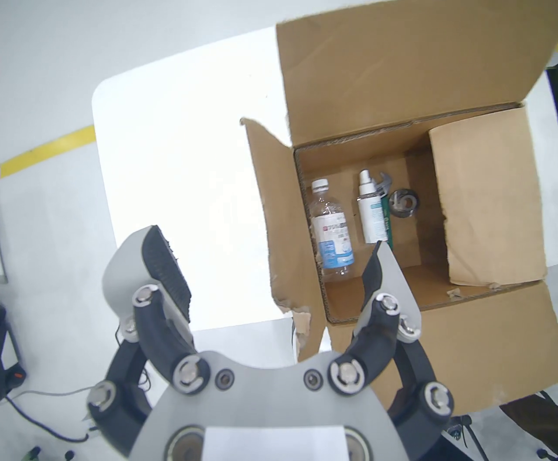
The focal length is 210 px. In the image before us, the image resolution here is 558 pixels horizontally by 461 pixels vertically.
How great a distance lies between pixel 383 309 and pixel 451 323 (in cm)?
25.3

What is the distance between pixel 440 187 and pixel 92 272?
1.497 m

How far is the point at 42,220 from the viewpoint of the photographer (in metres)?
1.122

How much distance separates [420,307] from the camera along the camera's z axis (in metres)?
0.250

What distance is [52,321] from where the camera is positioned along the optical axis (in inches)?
44.98

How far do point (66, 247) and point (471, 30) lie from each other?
1672mm

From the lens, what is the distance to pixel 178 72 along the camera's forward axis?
424 mm

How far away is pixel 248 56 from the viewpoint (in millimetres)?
410

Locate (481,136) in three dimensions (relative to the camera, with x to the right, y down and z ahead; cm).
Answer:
(26.1, -11.9, 23.6)

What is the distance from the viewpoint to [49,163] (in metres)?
1.104

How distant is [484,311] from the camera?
0.234 meters

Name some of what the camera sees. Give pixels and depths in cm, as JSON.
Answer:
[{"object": "open box", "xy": [392, 86], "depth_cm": 20.7}, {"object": "table", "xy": [174, 153], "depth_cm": 43.2}]

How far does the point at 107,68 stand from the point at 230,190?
51.87 inches

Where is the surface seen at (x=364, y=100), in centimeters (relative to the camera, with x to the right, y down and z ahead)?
(10.1, -14.2, 21.7)

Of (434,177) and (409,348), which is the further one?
(434,177)

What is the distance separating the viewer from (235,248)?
431mm

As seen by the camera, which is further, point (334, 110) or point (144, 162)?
point (144, 162)

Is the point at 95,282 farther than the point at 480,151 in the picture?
Yes
